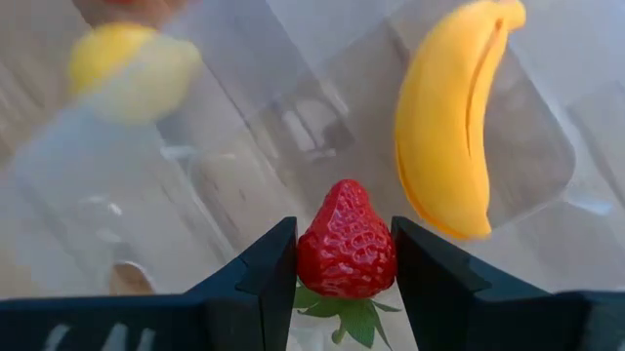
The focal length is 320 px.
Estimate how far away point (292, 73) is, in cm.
16.2
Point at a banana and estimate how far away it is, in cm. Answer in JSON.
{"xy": [447, 81], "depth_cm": 11.8}
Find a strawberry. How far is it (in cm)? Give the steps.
Location: (346, 247)
Edge pixels: (298, 260), (396, 265)
Span in the image = √((396 − 298)² + (265 − 260)²) = 98 px
Physical span ≈ 2.8 cm
Distance = focal length × physical span / span in the image = 320 × 2.8 / 98 = 9.1 cm
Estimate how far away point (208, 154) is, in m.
0.173
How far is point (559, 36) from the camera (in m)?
0.144
